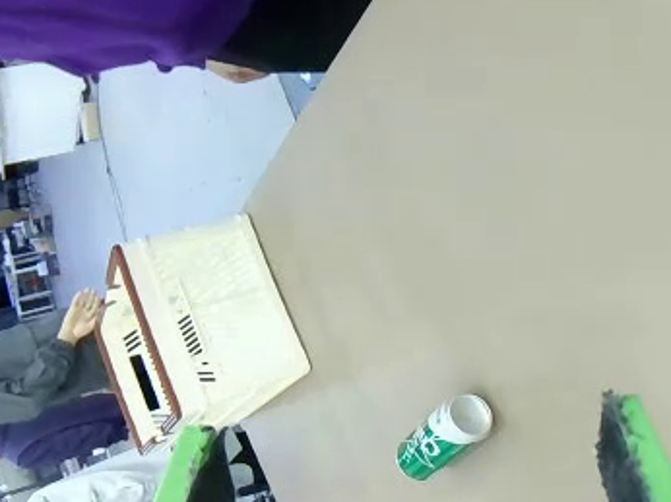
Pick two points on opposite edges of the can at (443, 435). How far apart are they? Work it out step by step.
Physical size ≈ 4.7 cm
Opposite edges: (429, 415), (457, 455)
Apparent size = sqrt((457 - 429)^2 + (455 - 415)^2) = 49 px
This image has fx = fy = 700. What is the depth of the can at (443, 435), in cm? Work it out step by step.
Distance from the camera = focal length * physical size / apparent size = 700 * 4.7 / 49 = 67.1 cm
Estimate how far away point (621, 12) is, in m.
0.458
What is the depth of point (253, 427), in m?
1.241
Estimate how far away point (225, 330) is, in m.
0.918
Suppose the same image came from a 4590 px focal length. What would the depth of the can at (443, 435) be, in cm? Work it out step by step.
Distance from the camera = focal length * physical size / apparent size = 4590 * 4.7 / 49 = 440.3 cm
